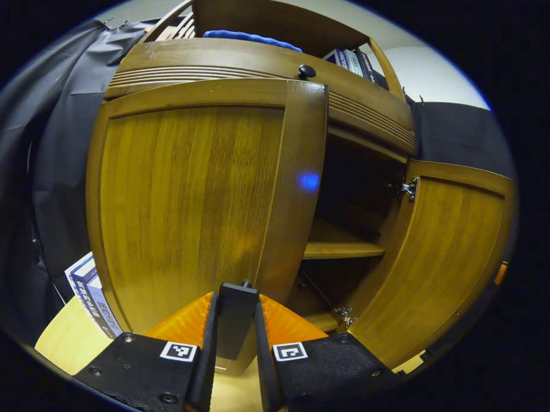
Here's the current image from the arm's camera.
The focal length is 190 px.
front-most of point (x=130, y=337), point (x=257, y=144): Point (x=130, y=337)
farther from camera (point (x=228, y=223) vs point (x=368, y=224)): Point (x=368, y=224)
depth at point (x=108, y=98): 0.13 m
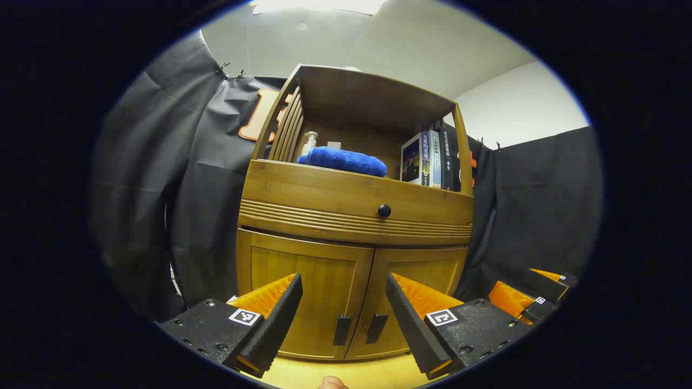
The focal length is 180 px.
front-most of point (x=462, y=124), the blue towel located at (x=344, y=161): The blue towel located at (x=344, y=161)
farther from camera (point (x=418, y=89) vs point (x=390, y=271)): Point (x=418, y=89)
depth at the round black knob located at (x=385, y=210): 0.31 m
